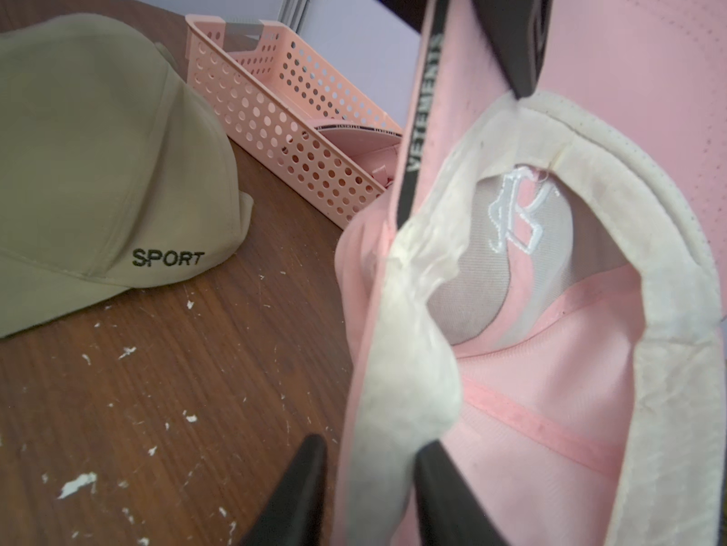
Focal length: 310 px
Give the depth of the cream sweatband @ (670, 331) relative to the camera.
0.142 metres
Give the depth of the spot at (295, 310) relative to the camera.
0.301 metres
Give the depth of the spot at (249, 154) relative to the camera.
0.397 metres
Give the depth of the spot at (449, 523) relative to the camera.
0.061 metres
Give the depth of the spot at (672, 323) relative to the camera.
0.142 metres
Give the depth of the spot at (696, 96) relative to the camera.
0.141 metres
